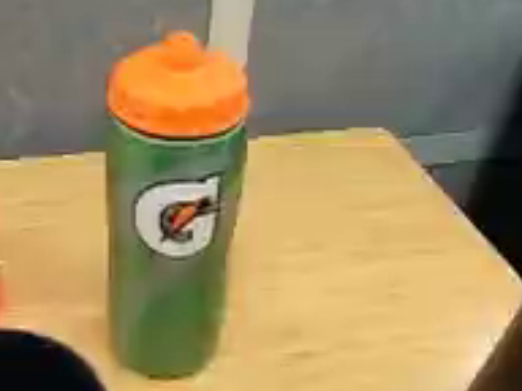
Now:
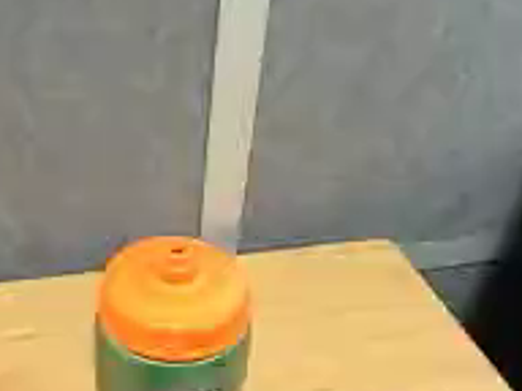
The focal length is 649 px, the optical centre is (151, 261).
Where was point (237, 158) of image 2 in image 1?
[239, 40]
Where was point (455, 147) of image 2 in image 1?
[449, 36]
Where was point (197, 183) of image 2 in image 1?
hidden
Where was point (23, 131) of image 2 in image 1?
[33, 4]
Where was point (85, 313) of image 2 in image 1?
[93, 185]
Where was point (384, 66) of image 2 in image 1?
out of view
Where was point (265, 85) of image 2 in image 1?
out of view
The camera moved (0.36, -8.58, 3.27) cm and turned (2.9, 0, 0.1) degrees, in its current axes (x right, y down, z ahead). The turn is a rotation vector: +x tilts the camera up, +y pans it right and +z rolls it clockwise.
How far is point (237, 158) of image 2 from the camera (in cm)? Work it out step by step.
In image 1: (239, 40)
Lens distortion: small
Corrected for the turn = (239, 40) rotated by (-2.9, 0, -0.1) degrees = (237, 76)
Parallax in y = 76 − 158 = -82 px
Pixels from centre = 76 − 261 = -185 px
Depth = (focal length × move down − pixels from centre × move ahead) ÷ parallax = (649 × (-8.58) − (-185) × 3.27) ÷ (-82) = (-5568.42 − (-604.95)) ÷ (-82) = -4963.47 ÷ (-82) = 60.5 cm
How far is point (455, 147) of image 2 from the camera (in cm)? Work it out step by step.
In image 1: (449, 36)
Lens distortion: small
Corrected for the turn = (449, 36) rotated by (-2.9, 0, -0.1) degrees = (444, 72)
Parallax in y = 72 − 147 = -75 px
Pixels from centre = 72 − 261 = -189 px
Depth = (focal length × move down − pixels from centre × move ahead) ÷ parallax = (649 × (-8.58) − (-189) × 3.27) ÷ (-75) = (-5568.42 − (-618.03)) ÷ (-75) = -4950.39 ÷ (-75) = 66.0 cm
